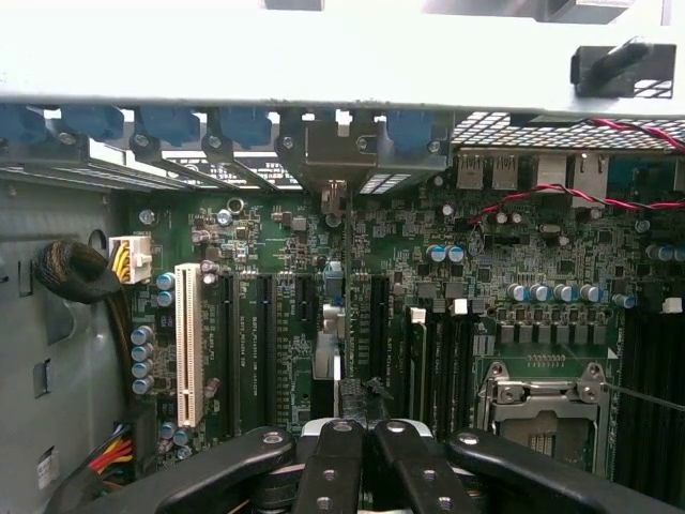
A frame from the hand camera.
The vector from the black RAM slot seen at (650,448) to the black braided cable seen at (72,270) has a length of 314 mm.
